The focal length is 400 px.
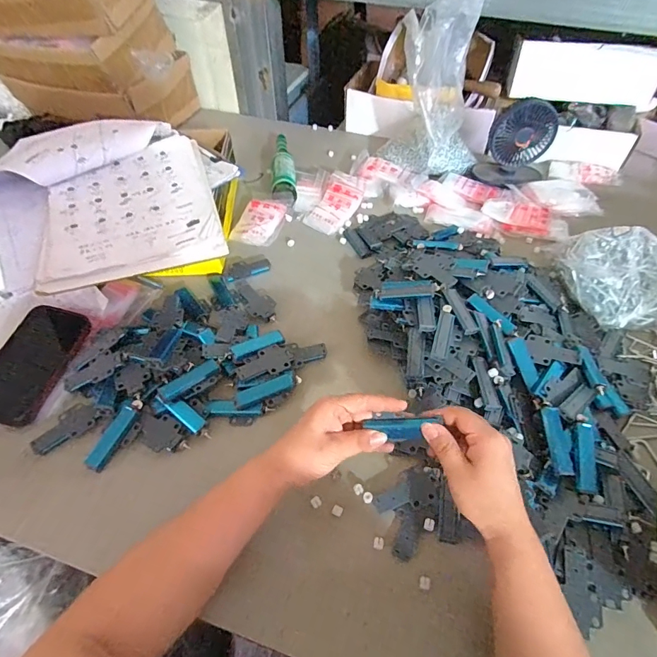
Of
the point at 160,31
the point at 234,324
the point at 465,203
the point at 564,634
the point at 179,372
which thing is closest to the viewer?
the point at 564,634

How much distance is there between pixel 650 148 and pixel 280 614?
1.27 m

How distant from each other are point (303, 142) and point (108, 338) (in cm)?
65.6

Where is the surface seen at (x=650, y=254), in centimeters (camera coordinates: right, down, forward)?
(48.7, -11.0, 58.7)

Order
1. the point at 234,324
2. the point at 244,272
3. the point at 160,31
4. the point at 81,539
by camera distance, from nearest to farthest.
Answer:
the point at 81,539 → the point at 234,324 → the point at 244,272 → the point at 160,31

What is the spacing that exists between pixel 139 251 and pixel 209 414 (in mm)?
229

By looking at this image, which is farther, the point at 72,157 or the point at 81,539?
the point at 72,157

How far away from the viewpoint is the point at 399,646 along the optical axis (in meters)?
0.35

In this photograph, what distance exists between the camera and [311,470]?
37.3 cm

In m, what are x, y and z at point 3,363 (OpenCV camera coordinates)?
(-0.417, 0.046, 0.527)

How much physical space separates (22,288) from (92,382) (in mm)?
137

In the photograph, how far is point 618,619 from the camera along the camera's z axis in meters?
0.35

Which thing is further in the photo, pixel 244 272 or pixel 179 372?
pixel 244 272

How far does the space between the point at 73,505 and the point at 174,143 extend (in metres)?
0.57

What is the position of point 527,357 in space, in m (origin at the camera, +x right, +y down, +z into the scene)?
(0.260, 0.038, 0.509)

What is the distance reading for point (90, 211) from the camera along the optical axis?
0.59 m

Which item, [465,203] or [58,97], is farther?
[58,97]

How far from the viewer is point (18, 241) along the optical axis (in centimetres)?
55.1

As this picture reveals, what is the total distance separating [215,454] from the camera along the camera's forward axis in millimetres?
470

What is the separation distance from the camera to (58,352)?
0.55 metres

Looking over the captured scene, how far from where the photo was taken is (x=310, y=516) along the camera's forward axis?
0.42m

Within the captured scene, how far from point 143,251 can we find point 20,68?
2.404ft

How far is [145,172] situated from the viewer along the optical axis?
65.3 cm
